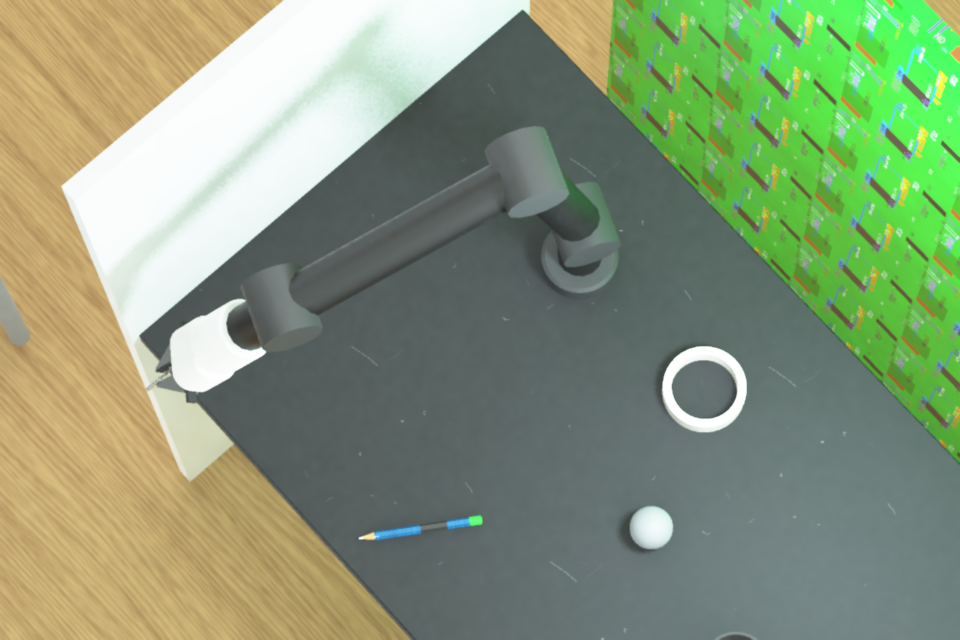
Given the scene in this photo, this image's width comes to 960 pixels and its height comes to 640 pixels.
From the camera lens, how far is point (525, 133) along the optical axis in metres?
3.580

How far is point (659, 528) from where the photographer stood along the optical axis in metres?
3.868

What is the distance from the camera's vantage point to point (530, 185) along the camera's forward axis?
3564mm

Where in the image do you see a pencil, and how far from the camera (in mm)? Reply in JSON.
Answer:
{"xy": [424, 528], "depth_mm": 3908}

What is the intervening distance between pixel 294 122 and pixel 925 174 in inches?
27.88

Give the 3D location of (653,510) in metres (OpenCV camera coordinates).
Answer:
(0.192, 0.211, 3.877)

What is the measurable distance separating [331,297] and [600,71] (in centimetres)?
127.1

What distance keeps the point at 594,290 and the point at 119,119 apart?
1.084 metres

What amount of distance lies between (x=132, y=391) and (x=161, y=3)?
0.556 meters

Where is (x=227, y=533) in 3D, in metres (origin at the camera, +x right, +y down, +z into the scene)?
(-0.336, 0.284, 4.653)

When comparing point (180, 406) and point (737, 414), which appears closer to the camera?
point (737, 414)

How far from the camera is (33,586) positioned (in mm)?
4637

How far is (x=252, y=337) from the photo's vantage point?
3.679 metres

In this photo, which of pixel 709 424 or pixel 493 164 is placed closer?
pixel 493 164

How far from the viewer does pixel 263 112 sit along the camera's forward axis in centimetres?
368.4

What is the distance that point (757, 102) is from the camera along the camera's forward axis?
422.5 centimetres

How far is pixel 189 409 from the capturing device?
4388mm
